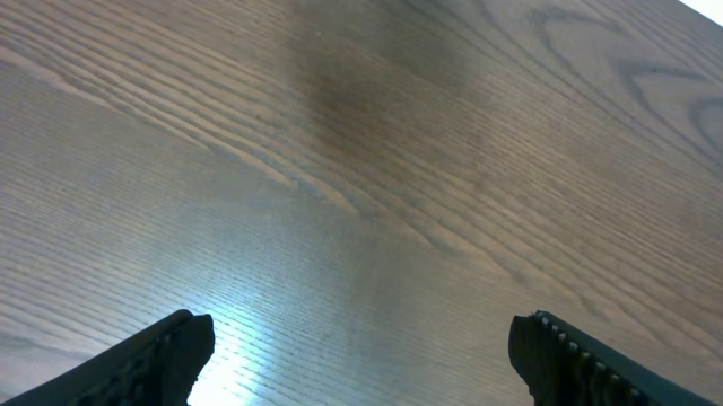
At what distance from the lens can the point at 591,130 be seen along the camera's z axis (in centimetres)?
37.1

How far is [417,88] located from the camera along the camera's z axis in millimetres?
341

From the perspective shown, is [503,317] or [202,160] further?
[503,317]

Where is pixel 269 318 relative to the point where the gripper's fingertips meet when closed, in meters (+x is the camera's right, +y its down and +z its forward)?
(-0.080, 0.065, 0.217)

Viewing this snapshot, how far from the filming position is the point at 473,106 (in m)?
0.35

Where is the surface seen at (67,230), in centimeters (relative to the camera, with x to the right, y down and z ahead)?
(-23.6, 2.2, 28.8)

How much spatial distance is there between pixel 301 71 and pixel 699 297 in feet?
1.54

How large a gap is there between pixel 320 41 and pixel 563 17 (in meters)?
0.25

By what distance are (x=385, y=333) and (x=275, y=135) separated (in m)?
0.20

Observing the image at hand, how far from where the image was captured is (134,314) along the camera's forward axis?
29.5cm

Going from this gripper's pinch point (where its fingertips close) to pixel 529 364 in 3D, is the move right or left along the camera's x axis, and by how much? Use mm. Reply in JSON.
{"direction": "right", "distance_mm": 44}

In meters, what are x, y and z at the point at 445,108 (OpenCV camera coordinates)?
(0.077, -0.089, 0.345)

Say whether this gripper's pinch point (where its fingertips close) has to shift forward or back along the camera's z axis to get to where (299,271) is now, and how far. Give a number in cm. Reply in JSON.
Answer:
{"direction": "forward", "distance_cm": 22.3}

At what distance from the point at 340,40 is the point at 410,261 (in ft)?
0.69

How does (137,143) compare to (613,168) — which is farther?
(613,168)

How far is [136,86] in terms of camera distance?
30.0 cm

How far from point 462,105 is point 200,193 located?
249 mm

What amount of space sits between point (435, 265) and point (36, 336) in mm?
329

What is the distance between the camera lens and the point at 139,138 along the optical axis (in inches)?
11.79

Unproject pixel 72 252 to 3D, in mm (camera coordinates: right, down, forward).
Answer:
(-232, 39, 289)

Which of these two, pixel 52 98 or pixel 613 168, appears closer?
pixel 52 98

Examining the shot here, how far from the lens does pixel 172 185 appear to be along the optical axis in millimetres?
303

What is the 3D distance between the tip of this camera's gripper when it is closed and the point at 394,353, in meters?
0.26

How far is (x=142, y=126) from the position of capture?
30.0 centimetres

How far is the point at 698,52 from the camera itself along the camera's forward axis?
0.40 meters
